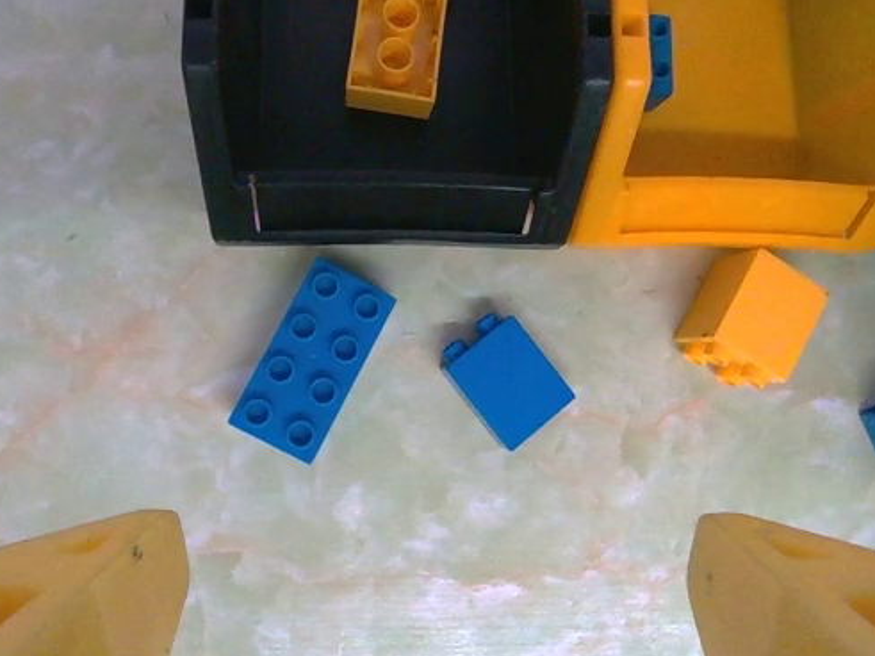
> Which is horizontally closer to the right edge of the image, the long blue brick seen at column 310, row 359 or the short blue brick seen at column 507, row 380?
The short blue brick
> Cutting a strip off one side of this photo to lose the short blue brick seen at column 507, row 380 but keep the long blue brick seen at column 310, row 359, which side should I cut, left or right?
Right
